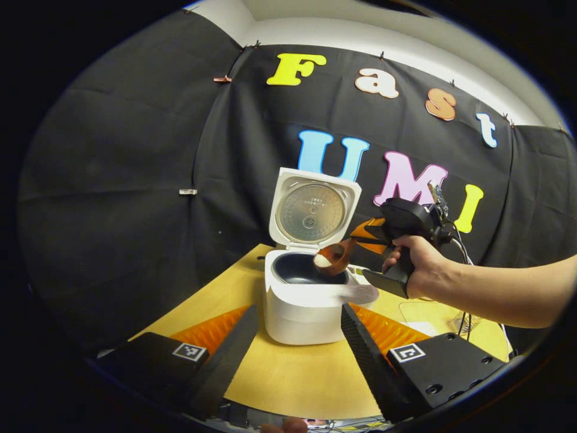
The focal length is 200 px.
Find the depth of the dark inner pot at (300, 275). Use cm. 59.7 cm.
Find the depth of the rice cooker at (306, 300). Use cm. 30.9 cm.
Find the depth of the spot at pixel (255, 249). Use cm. 92.0 cm.
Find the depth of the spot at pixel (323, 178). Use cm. 48.3 cm.
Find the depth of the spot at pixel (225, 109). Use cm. 83.4 cm.
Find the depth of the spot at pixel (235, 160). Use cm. 90.5 cm.
